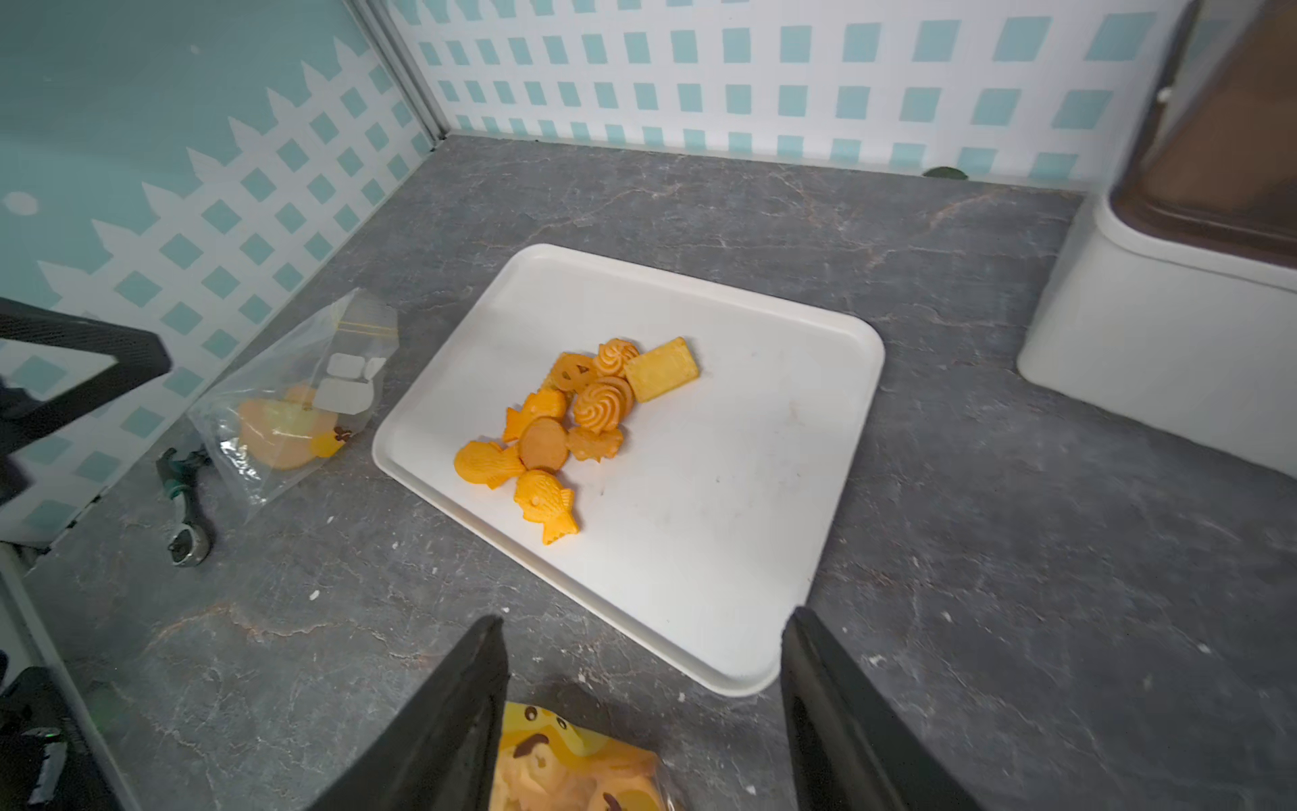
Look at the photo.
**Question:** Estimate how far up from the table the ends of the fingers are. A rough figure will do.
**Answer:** 22 cm

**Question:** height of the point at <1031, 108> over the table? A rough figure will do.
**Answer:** 4 cm

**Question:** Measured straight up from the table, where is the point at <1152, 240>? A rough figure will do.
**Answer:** 13 cm

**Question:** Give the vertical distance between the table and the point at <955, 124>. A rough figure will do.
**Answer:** 2 cm

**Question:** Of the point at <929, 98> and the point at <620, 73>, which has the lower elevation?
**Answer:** the point at <929, 98>

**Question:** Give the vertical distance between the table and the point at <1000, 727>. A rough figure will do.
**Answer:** 0 cm

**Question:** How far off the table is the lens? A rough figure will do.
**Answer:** 32 cm

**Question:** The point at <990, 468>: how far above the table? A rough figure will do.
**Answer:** 0 cm

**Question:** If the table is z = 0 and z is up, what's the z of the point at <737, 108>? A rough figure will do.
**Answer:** 3 cm

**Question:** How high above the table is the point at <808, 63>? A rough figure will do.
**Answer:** 7 cm

